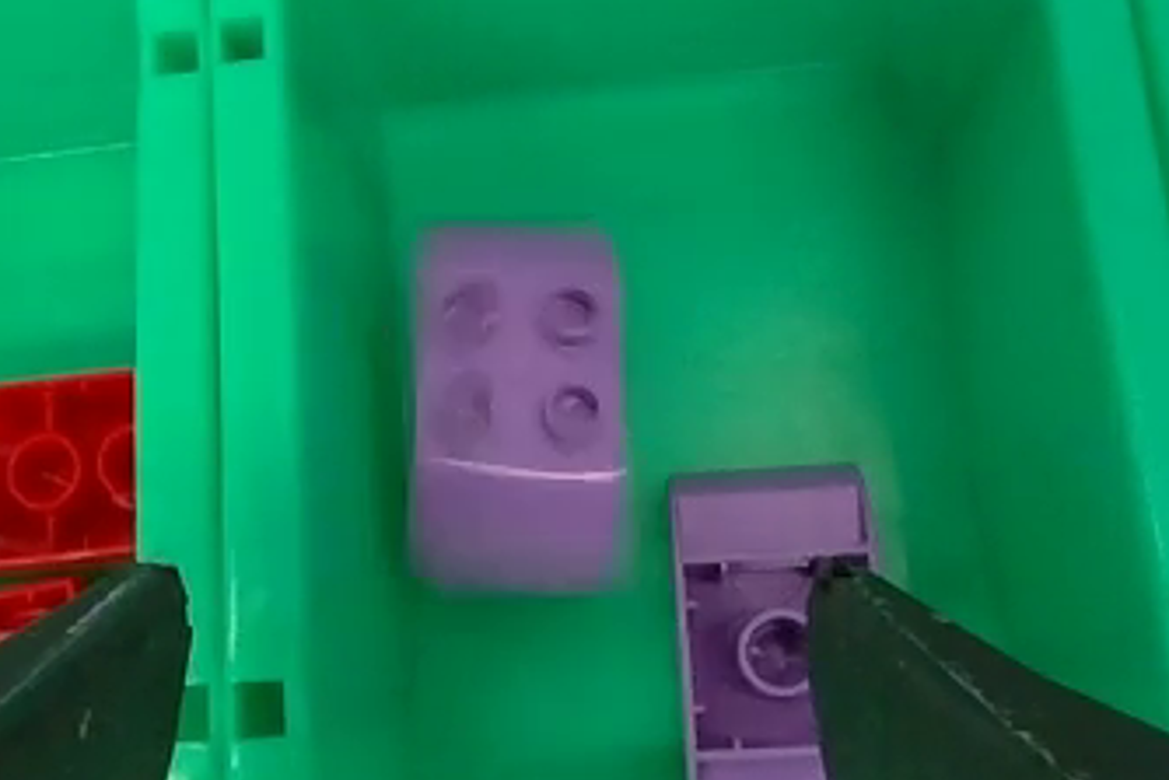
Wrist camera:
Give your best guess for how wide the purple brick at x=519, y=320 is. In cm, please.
It's about 3.1 cm across.
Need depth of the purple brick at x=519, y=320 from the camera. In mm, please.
Depth: 216 mm.
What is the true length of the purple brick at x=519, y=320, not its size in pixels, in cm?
Best guess, 5.7 cm.
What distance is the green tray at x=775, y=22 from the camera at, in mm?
Around 232 mm.
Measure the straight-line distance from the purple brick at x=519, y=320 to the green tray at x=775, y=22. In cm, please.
They're about 6.9 cm apart.
